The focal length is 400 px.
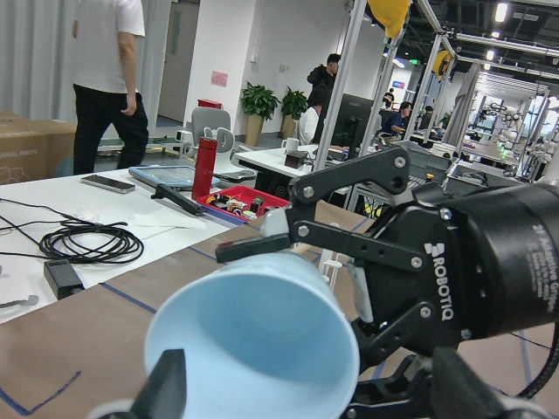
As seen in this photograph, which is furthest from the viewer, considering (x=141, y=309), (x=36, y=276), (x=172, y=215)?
(x=172, y=215)

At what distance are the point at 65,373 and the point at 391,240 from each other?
1.515ft

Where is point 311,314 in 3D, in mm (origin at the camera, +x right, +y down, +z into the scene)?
(14, 54, 208)

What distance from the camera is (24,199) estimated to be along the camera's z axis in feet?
3.47

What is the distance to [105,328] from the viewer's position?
566 mm

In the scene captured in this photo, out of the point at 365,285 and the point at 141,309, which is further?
the point at 141,309

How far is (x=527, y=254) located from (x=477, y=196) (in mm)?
41

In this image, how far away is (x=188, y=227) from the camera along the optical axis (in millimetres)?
1050

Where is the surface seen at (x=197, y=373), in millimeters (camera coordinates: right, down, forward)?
(-38, 73, 180)

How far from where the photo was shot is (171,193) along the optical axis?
118.3 cm

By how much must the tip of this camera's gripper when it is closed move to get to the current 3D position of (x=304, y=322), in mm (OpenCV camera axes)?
(-1, 0, 48)

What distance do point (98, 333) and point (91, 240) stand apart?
412 millimetres

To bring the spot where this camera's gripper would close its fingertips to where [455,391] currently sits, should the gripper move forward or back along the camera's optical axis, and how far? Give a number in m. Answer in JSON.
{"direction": "back", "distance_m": 0.034}

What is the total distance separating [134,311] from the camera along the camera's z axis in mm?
613

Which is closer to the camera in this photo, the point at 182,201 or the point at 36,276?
the point at 36,276

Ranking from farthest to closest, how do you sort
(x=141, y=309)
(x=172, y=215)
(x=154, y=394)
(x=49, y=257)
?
(x=172, y=215) → (x=49, y=257) → (x=141, y=309) → (x=154, y=394)

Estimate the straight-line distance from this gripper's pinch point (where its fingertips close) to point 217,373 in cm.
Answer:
5.2

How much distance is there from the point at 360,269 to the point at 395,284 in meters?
0.02

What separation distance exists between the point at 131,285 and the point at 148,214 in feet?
1.48

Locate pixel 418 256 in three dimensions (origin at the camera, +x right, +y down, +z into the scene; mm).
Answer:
(67, 23, 199)

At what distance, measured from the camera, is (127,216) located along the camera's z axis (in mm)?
1063

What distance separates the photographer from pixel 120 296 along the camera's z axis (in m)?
0.64

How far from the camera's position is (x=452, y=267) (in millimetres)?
204

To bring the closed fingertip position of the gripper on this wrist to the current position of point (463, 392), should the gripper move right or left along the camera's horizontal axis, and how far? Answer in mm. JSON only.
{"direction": "right", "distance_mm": 42}

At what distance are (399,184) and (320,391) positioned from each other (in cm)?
10.8

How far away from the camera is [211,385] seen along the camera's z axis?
181 mm

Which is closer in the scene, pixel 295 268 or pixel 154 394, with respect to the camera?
pixel 154 394
